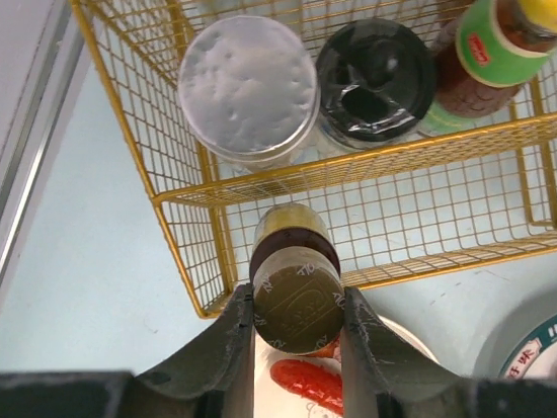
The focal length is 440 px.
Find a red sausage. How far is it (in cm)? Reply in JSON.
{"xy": [305, 380], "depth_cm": 34.7}
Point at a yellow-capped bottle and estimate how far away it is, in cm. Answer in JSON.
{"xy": [493, 48], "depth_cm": 17.6}
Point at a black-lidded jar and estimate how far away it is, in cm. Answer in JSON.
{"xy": [374, 63], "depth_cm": 21.1}
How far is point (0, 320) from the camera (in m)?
0.379
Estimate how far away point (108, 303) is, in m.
0.376
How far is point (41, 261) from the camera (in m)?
0.374
